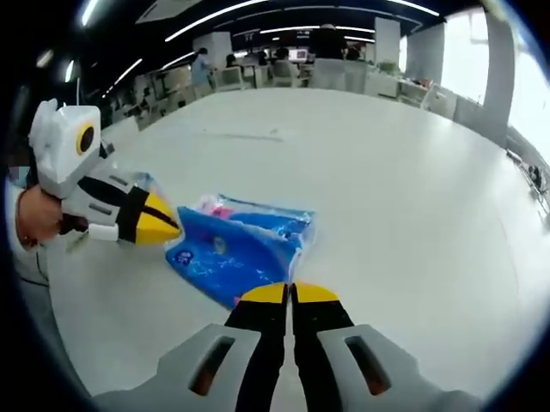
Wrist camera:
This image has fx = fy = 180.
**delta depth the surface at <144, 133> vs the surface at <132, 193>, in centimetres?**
42.5

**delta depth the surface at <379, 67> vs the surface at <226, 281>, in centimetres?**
208.8

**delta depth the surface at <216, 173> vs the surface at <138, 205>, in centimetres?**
13.5

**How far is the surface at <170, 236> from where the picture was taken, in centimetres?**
14.9

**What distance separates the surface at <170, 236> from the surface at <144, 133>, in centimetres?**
70.5

